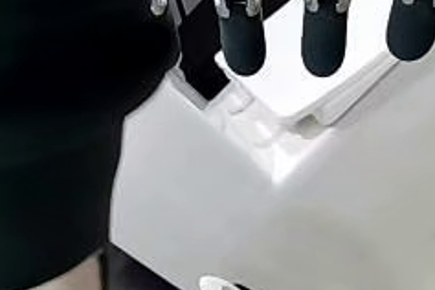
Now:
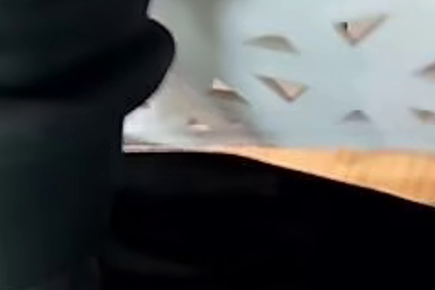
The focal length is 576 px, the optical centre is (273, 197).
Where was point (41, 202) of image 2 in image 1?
on the gripper
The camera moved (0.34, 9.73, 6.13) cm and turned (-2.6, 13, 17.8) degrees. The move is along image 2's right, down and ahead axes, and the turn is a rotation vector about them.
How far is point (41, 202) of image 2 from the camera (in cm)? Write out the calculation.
In image 1: it moves with the camera, so can't triangulate
Estimated depth: about 7.1 cm
